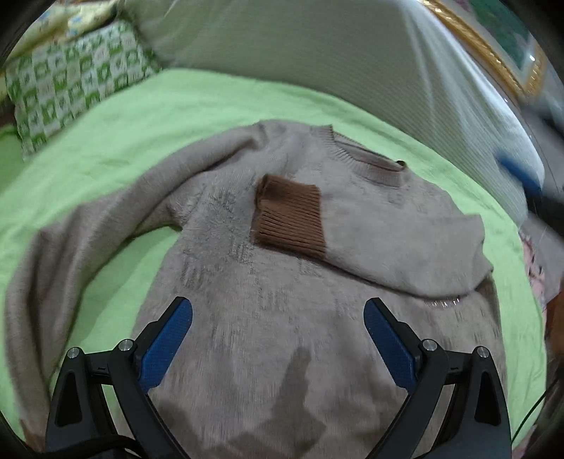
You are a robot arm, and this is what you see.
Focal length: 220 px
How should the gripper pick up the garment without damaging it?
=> Pinch a fold gently and lift slowly.
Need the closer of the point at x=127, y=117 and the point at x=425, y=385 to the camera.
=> the point at x=425, y=385
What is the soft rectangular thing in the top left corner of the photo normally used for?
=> It is a pillow, normally used to rest the head on.
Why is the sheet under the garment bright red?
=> The sheet under the garment is actually light green, not red.
